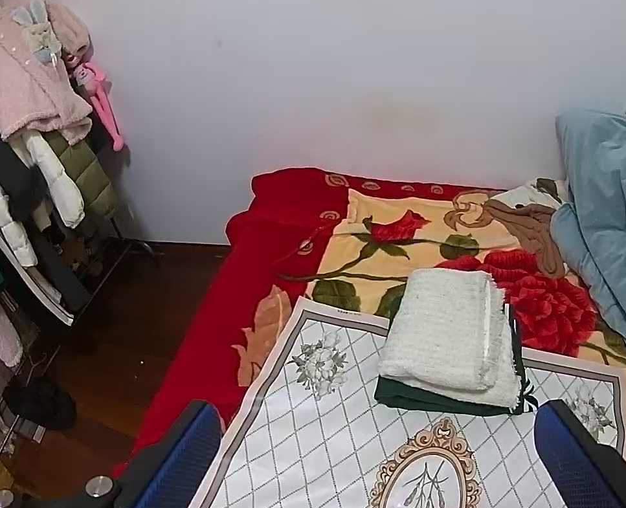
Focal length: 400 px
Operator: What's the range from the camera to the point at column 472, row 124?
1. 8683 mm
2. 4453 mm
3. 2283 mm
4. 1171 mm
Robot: 4.
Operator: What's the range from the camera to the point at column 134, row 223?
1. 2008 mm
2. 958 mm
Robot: 1.
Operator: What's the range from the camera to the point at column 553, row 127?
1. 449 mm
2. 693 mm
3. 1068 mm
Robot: 3.
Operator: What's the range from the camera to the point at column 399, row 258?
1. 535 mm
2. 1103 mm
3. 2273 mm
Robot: 2.
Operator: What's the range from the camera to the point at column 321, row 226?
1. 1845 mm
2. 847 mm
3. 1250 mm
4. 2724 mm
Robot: 3.
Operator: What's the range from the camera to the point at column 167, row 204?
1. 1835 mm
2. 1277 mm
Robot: 1.
